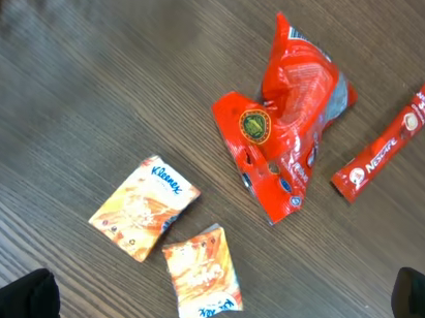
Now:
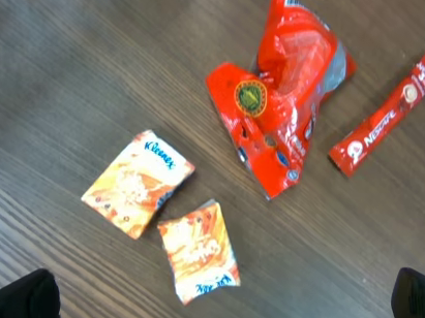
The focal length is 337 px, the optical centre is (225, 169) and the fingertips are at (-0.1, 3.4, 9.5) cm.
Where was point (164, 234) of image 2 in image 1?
[169, 258]
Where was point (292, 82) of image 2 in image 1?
[295, 111]
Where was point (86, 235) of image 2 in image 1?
[92, 257]
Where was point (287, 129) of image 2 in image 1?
[291, 157]
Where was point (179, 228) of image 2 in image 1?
[183, 252]
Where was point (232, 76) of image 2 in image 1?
[237, 105]
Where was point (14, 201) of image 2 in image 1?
[24, 223]
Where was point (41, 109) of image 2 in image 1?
[53, 134]
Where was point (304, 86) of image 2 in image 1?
[307, 115]
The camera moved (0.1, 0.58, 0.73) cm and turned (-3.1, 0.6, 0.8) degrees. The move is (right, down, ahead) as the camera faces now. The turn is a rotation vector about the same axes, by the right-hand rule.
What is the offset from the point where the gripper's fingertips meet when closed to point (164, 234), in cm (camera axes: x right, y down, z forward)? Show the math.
Match in image 1: (169, 258)
Lens distortion: small
Without the rotation = (169, 258) rotated by (3.1, -0.6, -0.8) degrees = (167, 240)
Disparity in y = 240 - 234 = 6 px, too small to triangulate
Estimated depth ≈ 25.6 cm
Right of the camera = (x - centre x) * depth / focal length = (164 - 225) * 25.6 / 337 = -4.6 cm
Down from the camera = (y - centre y) * depth / focal length = (234 - 169) * 25.6 / 337 = 4.9 cm
Offset = (right, down, depth) - fingertips = (-4.6, 4.9, 25.6) - (-0.1, 3.4, 9.5) = (-4.5, 1.5, 16.1) cm
Is that point where the fingertips would close? no
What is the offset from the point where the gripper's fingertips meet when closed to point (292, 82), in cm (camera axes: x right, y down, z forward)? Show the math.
Match in image 1: (295, 111)
Lens distortion: small
Without the rotation = (295, 111) rotated by (3.1, -0.6, -0.8) degrees = (291, 91)
Disparity in y = 91 - 82 = 9 px, too small to triangulate
Estimated depth ≈ 24.4 cm
Right of the camera = (x - centre x) * depth / focal length = (292 - 225) * 24.4 / 337 = 4.9 cm
Down from the camera = (y - centre y) * depth / focal length = (82 - 169) * 24.4 / 337 = -6.3 cm
Offset = (right, down, depth) - fingertips = (4.9, -6.3, 24.4) - (-0.1, 3.4, 9.5) = (5.0, -9.7, 14.9) cm
Is that point where the fingertips would close? no
